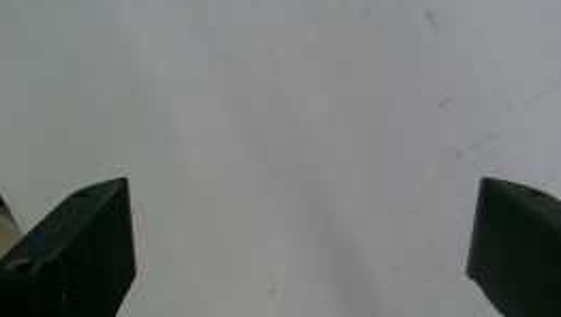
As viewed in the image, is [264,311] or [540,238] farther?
[264,311]

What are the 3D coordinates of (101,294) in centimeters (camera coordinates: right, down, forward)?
(-3.3, 2.5, 8.2)

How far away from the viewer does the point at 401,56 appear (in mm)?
234

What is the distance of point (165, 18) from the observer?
23.3 cm

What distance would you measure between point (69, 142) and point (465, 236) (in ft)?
0.672

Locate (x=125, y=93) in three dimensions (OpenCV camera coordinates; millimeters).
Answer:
(-78, -33, 233)

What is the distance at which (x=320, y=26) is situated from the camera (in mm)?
234

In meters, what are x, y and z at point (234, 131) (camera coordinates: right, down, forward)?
(-0.023, -0.013, 0.233)

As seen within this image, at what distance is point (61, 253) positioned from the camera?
6.8cm

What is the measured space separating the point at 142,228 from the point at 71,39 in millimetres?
102

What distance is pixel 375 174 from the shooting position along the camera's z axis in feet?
0.766

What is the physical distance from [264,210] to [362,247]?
0.172 ft

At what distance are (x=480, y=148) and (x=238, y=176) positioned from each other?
120mm

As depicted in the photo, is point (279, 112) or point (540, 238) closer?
point (540, 238)

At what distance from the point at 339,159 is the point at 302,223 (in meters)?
0.037

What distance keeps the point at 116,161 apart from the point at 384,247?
14.1cm

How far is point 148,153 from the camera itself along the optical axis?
9.17 inches

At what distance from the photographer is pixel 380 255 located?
0.766ft

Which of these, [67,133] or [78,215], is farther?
[67,133]

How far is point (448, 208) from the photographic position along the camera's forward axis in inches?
9.20

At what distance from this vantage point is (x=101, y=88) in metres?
0.233
